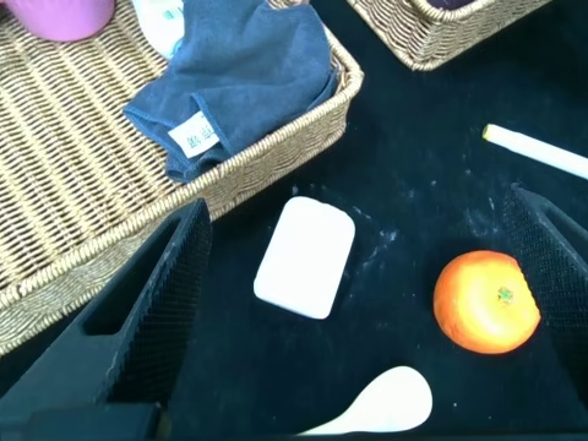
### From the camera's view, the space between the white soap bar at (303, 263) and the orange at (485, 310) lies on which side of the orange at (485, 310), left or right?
Left.

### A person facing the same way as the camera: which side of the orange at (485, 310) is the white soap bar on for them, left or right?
Left.

